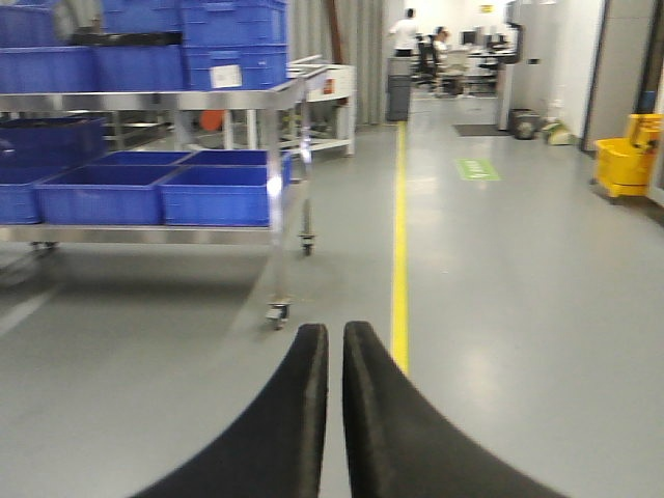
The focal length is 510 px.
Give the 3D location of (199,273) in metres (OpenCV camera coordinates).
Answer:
(-0.631, 0.188, 2.424)

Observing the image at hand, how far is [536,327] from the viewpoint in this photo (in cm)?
192.1

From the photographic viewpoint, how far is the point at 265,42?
1805 mm

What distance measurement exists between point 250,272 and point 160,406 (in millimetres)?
959

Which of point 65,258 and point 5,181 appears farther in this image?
point 65,258

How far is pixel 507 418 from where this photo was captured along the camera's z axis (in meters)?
1.463

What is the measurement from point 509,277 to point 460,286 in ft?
0.841

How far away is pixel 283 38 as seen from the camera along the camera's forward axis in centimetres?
196.0

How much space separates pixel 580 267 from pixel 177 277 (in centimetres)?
187.3

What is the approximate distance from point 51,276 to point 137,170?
700 mm

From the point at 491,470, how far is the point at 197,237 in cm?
188.2

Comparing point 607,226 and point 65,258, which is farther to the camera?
point 607,226

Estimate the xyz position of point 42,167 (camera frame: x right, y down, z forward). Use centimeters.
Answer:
(-128.6, -29.3, 227.6)

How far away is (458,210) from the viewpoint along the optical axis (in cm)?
323.9

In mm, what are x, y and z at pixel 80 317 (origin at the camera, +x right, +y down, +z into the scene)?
(-1003, 334, 2046)

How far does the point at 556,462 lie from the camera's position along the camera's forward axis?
1314 millimetres

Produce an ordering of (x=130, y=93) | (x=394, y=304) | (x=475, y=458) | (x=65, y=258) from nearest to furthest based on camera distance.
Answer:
(x=475, y=458) → (x=130, y=93) → (x=394, y=304) → (x=65, y=258)

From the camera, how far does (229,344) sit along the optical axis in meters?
1.846

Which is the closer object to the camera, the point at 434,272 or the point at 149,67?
the point at 149,67

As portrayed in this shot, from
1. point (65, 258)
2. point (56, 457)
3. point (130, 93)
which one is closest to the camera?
point (56, 457)

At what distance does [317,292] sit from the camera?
222.4cm

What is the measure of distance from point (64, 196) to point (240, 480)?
214.3 cm

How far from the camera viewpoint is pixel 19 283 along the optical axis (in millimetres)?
2345
